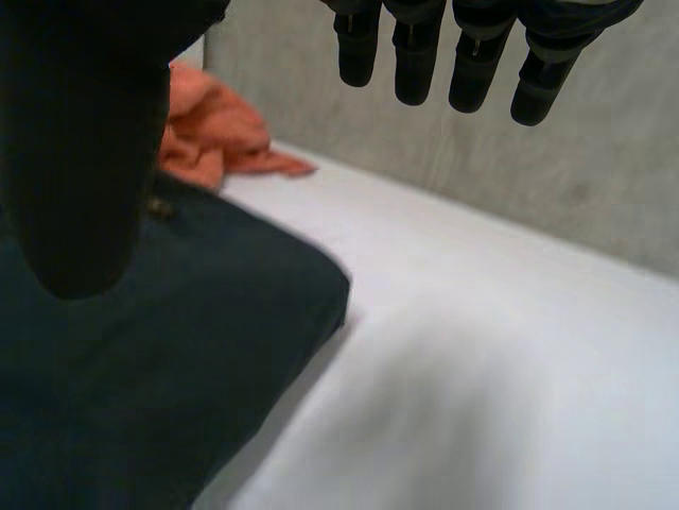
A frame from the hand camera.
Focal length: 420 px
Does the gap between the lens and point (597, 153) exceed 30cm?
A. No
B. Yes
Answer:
B. Yes
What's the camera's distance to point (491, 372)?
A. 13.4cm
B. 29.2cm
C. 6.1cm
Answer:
B. 29.2cm
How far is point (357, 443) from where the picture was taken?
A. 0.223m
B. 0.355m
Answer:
A. 0.223m
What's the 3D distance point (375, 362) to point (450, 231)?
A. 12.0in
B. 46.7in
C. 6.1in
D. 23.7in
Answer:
A. 12.0in
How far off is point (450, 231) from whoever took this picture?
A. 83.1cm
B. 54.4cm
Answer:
B. 54.4cm
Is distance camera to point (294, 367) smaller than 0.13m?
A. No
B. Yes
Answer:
A. No
